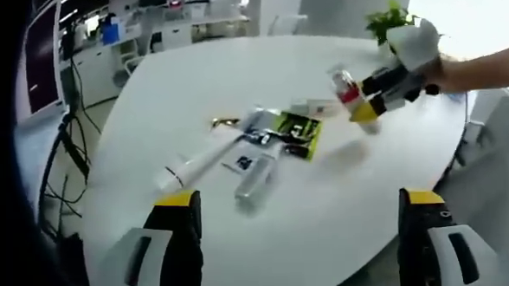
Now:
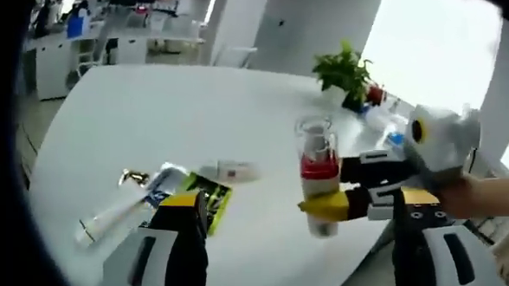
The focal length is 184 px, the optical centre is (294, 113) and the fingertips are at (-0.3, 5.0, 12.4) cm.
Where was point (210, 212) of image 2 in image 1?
[306, 141]
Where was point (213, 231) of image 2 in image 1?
[312, 155]
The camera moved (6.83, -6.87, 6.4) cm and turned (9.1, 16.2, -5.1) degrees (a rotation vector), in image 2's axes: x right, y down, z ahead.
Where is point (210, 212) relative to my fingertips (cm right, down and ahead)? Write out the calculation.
Match in image 1: (306, 141)
Lens distortion: too large to triangulate
Depth by eye ~ 26.2 cm
Right of the camera ~ -14.6 cm
Down from the camera ~ 17.3 cm
From the fingertips = (right, down, depth) - fingertips = (-14.6, 17.3, 26.2) - (-0.3, 5.0, 12.4) = (-14.3, 12.3, 13.8) cm
Would the fingertips close on that exact spot? no
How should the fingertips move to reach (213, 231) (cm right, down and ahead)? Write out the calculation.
Match in image 1: (312, 155)
Lens distortion: too large to triangulate
Depth by eye ~ 23.2 cm
Right of the camera ~ -13.2 cm
Down from the camera ~ 19.3 cm
From the fingertips = (right, down, depth) - fingertips = (-13.2, 19.3, 23.2) - (-0.3, 5.0, 12.4) = (-12.9, 14.3, 10.8) cm
Would the fingertips close on that exact spot? no
